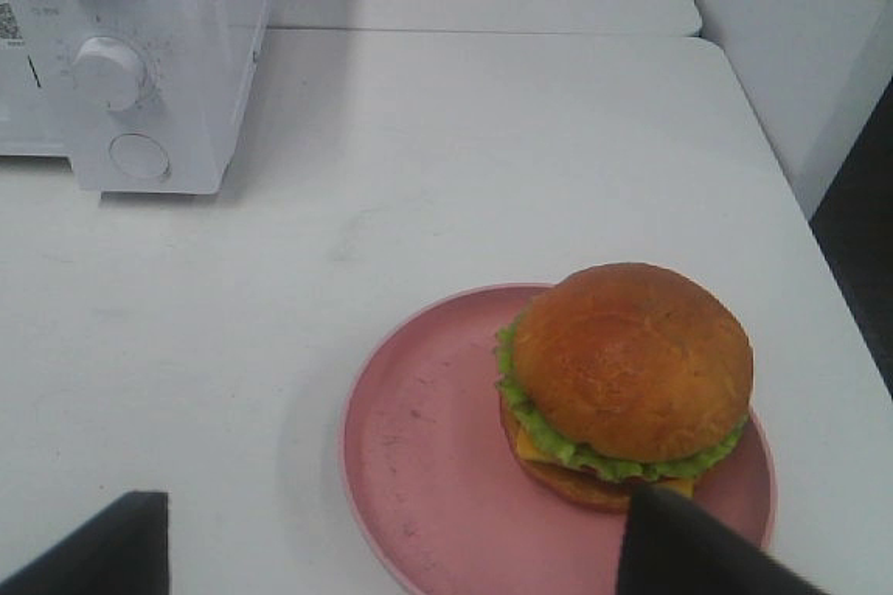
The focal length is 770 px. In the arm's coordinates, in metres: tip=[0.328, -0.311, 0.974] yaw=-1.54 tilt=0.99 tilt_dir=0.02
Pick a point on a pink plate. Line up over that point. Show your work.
Pink plate: at (427, 497)
Spot straight below the gripper: below the picture
Error right in the picture: about 0.025 m
Error up in the picture: about 0.118 m
Picture right, in the arm's axes = (cos(yaw), sin(yaw)) = (cos(-1.54), sin(-1.54)) = (0.031, -1.000)
Picture up, in the arm's axes = (-sin(yaw), cos(yaw)) = (1.000, 0.031)
Move = error right * picture right + error up * picture up = 0.025 * (0.031, -1.000) + 0.118 * (1.000, 0.031) = (0.119, -0.021) m
New position = tip + move = (0.328, -0.311) + (0.119, -0.021) = (0.447, -0.332) m
Distance to move = sqrt(0.119^2 + (-0.021)^2) = 0.121 m
Already lined up (within 0.02 m)? 0.121 >= 0.02, so no
